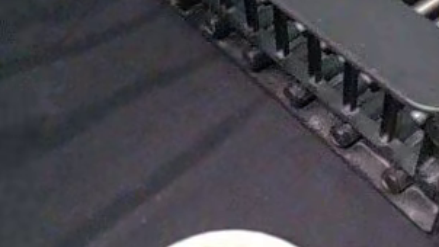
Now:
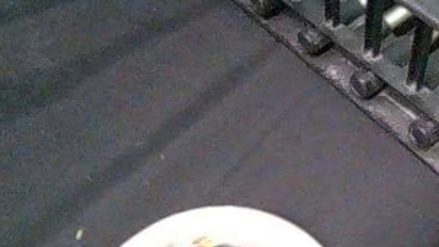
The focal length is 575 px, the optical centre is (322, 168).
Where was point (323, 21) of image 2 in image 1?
[306, 76]
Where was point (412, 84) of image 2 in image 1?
[384, 136]
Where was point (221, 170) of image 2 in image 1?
[212, 211]
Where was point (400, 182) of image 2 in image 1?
[373, 224]
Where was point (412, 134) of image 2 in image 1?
[384, 181]
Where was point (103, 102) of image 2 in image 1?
[106, 146]
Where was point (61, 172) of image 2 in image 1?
[66, 210]
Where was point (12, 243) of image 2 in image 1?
out of view
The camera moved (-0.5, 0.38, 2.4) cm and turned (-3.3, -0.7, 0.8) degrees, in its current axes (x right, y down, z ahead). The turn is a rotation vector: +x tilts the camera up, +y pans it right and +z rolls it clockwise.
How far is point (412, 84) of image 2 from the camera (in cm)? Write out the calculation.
Same point in image 1: (384, 136)
Lens distortion: small
With the camera's turn undone = (384, 136) rotated by (3.3, 0.7, -0.8) degrees = (391, 102)
Shift in x = 391 - 412 = -21 px
Pixels from centre = 391 - 322 = 69 px
Depth = (focal length × move right - pixels from centre × move ahead) / shift = (575 × (-0.5) - 69 × 2.4) / (-21) = (-287.5 - 165.6) / (-21) = -453.1 / (-21) = 21.6 cm
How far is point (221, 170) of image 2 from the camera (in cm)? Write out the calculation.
Same point in image 1: (212, 211)
Lens distortion: small
With the camera's turn undone = (212, 211) rotated by (3.3, 0.7, -0.8) degrees = (220, 179)
Shift in y = 179 - 170 = 9 px, too small to triangulate
Depth ≈ 22.1 cm
